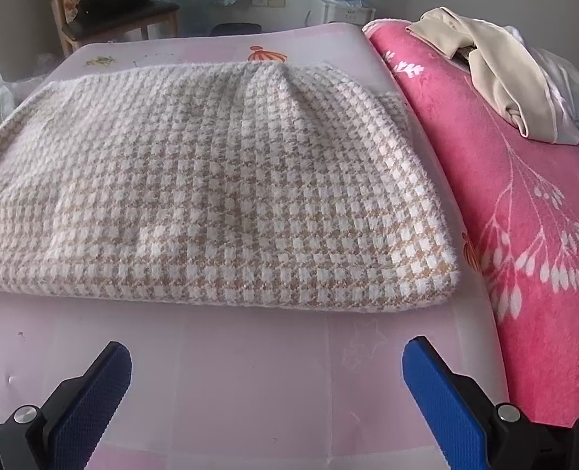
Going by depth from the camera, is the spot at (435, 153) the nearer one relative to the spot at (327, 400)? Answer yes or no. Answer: no
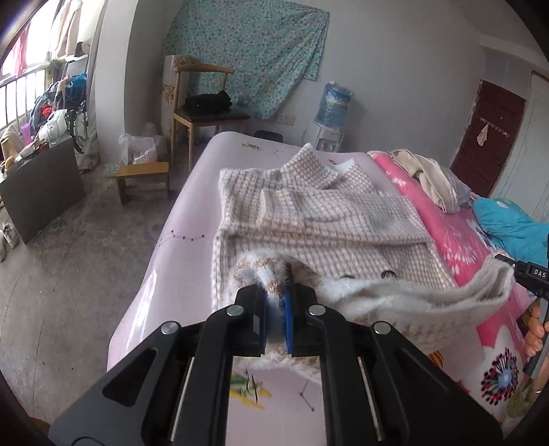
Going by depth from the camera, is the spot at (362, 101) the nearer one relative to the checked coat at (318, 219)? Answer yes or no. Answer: no
